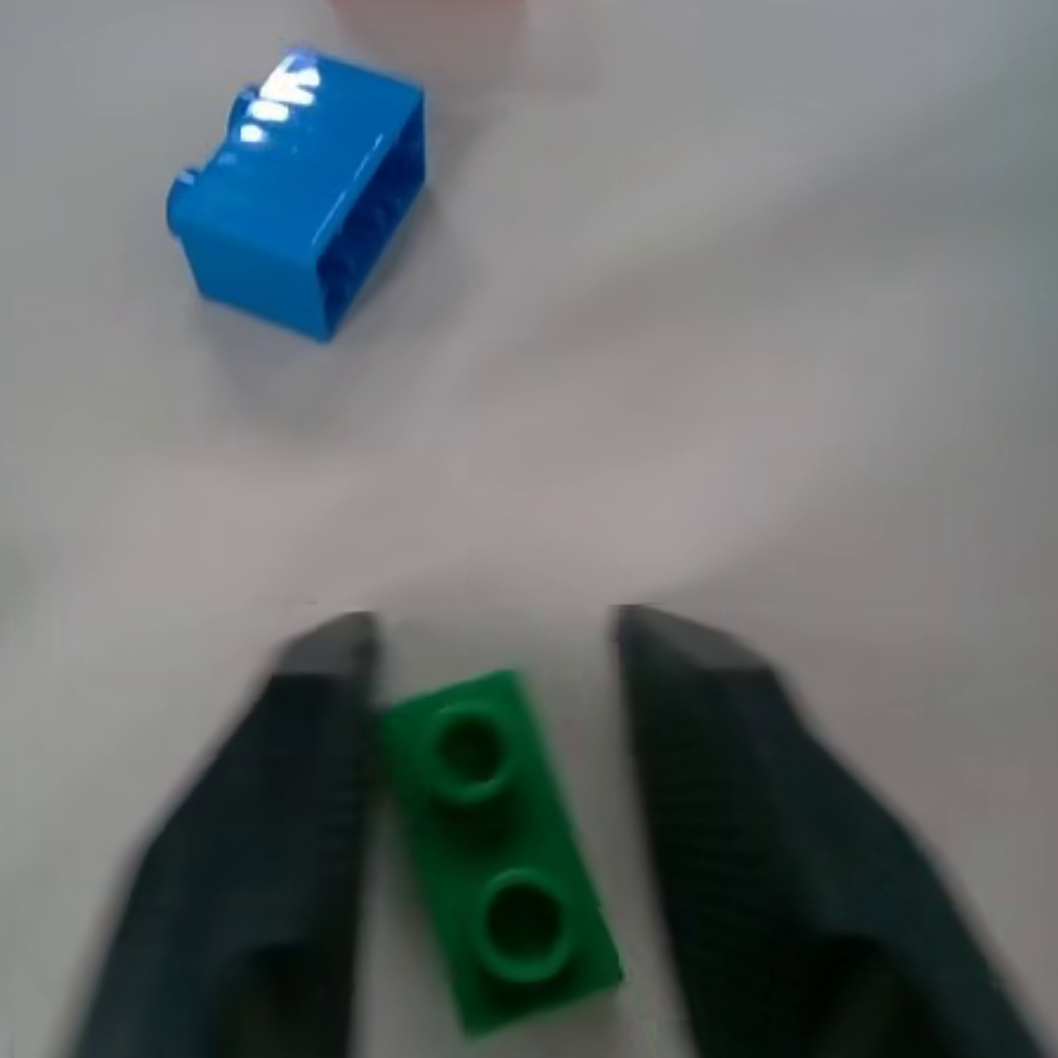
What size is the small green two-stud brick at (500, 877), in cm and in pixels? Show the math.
Physical size ~ 3.3 cm
Opposite edges: (434, 689), (548, 1010)
Size in pixels = sqrt((548 - 434)**2 + (1010 - 689)**2) = 341 px
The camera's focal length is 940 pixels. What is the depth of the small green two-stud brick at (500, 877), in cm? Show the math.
Depth = focal length * physical size / size in pixels = 940 * 3.3 / 341 = 9.1 cm
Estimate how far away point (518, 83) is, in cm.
14.3
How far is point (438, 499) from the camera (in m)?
0.118
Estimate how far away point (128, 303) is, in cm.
13.1
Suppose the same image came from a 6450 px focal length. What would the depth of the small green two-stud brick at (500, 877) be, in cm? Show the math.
Depth = focal length * physical size / size in pixels = 6450 * 3.3 / 341 = 62.4 cm
